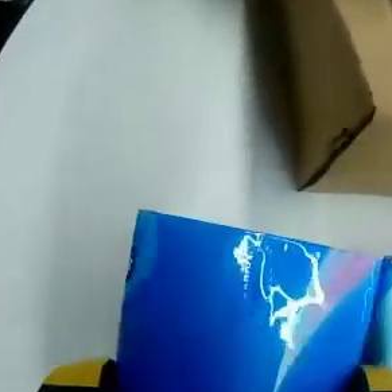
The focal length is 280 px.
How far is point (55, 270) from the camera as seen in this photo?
0.165 meters

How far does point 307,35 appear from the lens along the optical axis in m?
0.124

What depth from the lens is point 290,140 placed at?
0.170 meters

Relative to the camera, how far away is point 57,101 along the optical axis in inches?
7.77

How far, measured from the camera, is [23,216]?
0.177 m

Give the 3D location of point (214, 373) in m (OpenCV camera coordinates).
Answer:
(0.005, 0.052, 0.072)

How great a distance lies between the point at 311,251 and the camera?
0.081 meters

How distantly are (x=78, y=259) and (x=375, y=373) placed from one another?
6.65 inches

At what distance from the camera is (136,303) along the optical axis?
9.3 cm

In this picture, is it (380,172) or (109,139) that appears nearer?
(380,172)

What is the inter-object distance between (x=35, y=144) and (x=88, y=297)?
12.0 cm

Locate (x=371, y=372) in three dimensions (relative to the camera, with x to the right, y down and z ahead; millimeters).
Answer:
(65, 63, 75)

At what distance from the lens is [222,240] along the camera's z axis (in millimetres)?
89

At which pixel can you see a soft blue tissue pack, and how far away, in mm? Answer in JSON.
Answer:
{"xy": [235, 364], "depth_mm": 72}

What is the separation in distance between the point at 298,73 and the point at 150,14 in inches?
5.76

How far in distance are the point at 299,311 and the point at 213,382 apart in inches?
1.32

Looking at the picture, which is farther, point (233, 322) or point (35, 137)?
point (35, 137)
